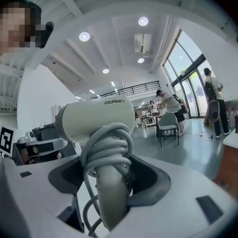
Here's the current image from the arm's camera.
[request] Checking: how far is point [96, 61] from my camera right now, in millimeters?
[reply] 4352 millimeters
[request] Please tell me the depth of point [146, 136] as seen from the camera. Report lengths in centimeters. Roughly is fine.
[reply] 255 centimeters
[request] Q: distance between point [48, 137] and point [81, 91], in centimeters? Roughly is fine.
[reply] 637 centimeters
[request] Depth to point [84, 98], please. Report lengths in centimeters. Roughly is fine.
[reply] 750 centimeters
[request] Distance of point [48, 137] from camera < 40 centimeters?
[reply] no
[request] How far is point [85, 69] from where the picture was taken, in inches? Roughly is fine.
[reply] 189 inches
